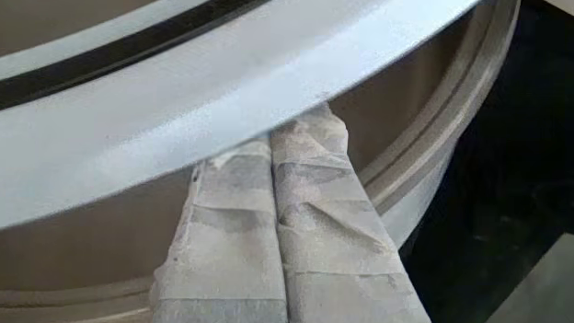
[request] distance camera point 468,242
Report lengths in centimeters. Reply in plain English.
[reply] Roughly 28.9 centimetres from the viewpoint.
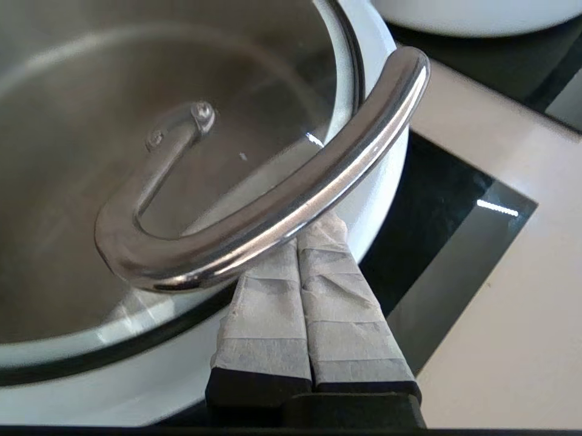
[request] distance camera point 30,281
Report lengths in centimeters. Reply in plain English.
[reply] Roughly 26.0 centimetres from the viewpoint.
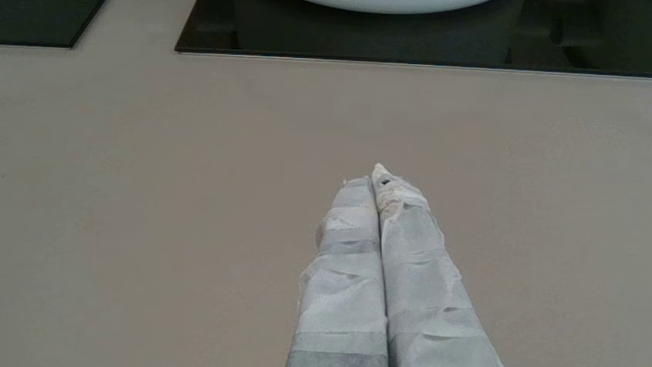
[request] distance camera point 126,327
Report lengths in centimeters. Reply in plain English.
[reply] Roughly 24.2 centimetres from the viewpoint.
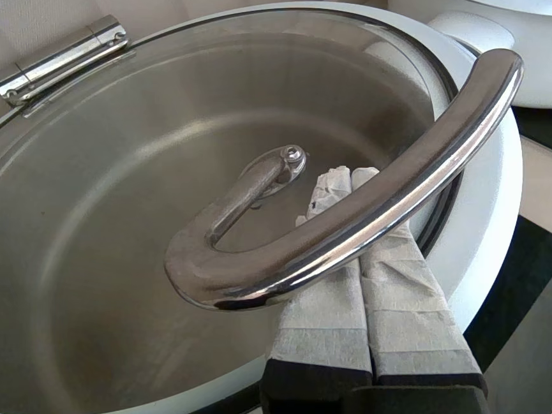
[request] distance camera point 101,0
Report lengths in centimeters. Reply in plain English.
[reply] Roughly 38.2 centimetres from the viewpoint.
